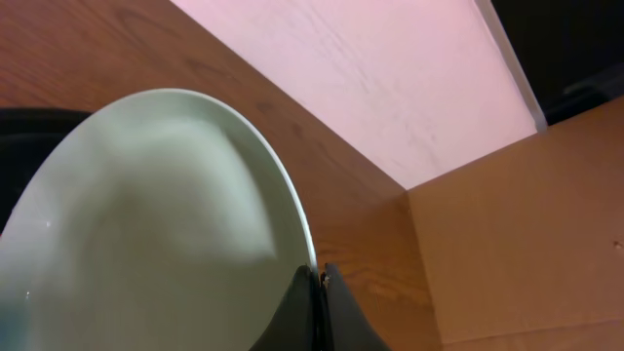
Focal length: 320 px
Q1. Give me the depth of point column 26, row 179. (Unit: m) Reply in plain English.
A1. The estimated depth of point column 26, row 179 from the camera is 0.259 meters.

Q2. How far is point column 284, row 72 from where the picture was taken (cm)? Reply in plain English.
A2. The camera is separated from point column 284, row 72 by 61.0 centimeters.

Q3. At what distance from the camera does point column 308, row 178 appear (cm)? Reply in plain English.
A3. The distance between the lens and point column 308, row 178 is 58.1 centimeters.

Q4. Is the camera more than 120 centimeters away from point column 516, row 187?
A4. no

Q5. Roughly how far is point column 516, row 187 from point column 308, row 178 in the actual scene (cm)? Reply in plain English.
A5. Measured point to point, point column 516, row 187 and point column 308, row 178 are 49.6 centimeters apart.

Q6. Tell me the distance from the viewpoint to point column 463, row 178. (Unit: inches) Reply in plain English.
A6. The estimated depth of point column 463, row 178 from the camera is 32.6 inches.

